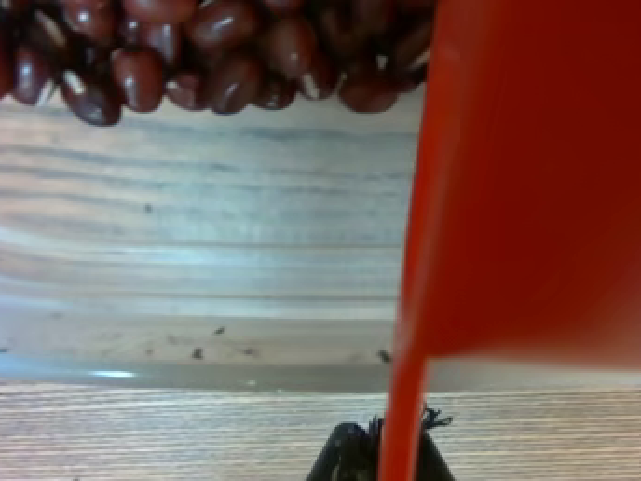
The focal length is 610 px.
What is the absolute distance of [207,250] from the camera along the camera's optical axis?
144 millimetres

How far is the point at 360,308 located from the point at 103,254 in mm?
62

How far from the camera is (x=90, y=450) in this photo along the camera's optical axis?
195mm

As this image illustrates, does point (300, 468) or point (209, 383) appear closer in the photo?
point (209, 383)

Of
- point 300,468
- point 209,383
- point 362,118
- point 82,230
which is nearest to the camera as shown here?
point 362,118

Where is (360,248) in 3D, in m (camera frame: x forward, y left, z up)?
(0.141, -0.010, -0.002)

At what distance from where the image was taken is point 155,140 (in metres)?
0.13

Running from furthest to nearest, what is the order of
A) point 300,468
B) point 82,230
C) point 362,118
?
1. point 300,468
2. point 82,230
3. point 362,118

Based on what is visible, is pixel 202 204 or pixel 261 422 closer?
pixel 202 204

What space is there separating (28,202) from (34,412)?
0.08 m

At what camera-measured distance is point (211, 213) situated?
13.8 centimetres

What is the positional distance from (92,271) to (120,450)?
0.07m

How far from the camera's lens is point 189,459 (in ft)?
0.64

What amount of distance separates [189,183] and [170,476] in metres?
0.11

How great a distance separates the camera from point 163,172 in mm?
132

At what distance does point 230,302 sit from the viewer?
0.15 m

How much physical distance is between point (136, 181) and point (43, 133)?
20 mm

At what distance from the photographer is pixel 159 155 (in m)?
0.13

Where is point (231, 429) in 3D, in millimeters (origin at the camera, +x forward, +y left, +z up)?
(186, 26, -57)

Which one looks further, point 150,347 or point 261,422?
point 261,422

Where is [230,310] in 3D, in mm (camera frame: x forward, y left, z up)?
(155, 22, -17)

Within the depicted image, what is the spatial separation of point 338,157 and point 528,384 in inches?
3.46

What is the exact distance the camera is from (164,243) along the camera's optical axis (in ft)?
0.47
